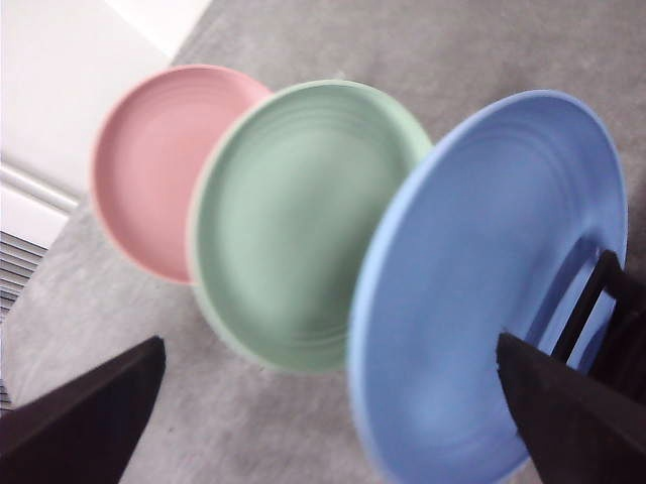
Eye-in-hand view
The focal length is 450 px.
Estimate how far from the lens the pink plate seen at (162, 165) is. Give it in millimeters.
420
Which one is closer to the lens, point (55, 307) or the blue plate seen at (495, 283), in this image?
blue plate seen at (495, 283)
Find the real distance, not the image one, between point (411, 99) and the pink plate seen at (162, 165). Give it in millimeters.
252
how far away is the green plate seen at (303, 221) from the camera in this shot
Give it in millimeters.
318
